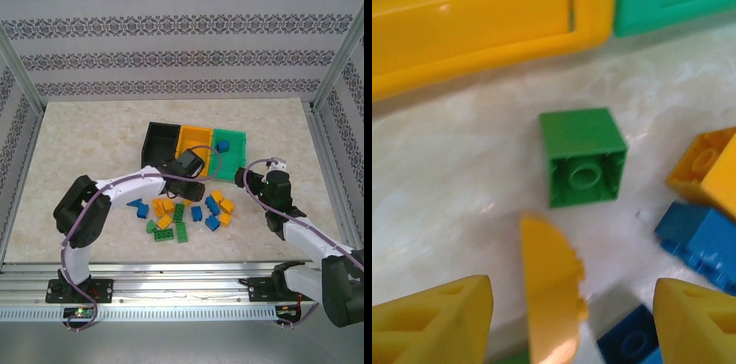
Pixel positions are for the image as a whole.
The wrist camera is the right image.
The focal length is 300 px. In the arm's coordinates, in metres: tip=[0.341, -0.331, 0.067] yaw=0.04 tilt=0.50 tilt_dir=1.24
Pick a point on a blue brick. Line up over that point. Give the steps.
Blue brick: pixel (734, 256)
Going straight down, the gripper lands at: (562, 273)
Gap right in the image ≈ 0.071 m
Gap up in the image ≈ 0.004 m
Image right, in the arm's axes = (cos(yaw), sin(yaw)) = (cos(0.04), sin(0.04)) = (0.999, 0.040)
Image up, in the arm's axes = (-sin(yaw), cos(yaw)) = (-0.040, 0.999)
Move = gap right * image right + gap up * image up = 0.071 * (0.999, 0.040) + 0.004 * (-0.040, 0.999) = (0.071, 0.007) m
Goal = tip + move = (0.341, -0.331) + (0.071, 0.007) = (0.412, -0.324) m
Distance to move = sqrt(0.071^2 + 0.007^2) = 0.071 m
Lined up to begin with (within 0.02 m)? 0.071 >= 0.02, so no
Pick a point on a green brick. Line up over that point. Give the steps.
Green brick: pixel (583, 156)
Going straight down, the gripper lands at: (562, 273)
Gap right in the image ≈ 0.009 m
Gap up in the image ≈ 0.045 m
Image right, in the arm's axes = (cos(yaw), sin(yaw)) = (cos(0.04), sin(0.04)) = (0.999, 0.040)
Image up, in the arm's axes = (-sin(yaw), cos(yaw)) = (-0.040, 0.999)
Move = gap right * image right + gap up * image up = 0.009 * (0.999, 0.040) + 0.045 * (-0.040, 0.999) = (0.007, 0.045) m
Goal = tip + move = (0.341, -0.331) + (0.007, 0.045) = (0.348, -0.286) m
Distance to move = sqrt(0.007^2 + 0.045^2) = 0.046 m
Lined up to begin with (within 0.02 m)? 0.046 >= 0.02, so no
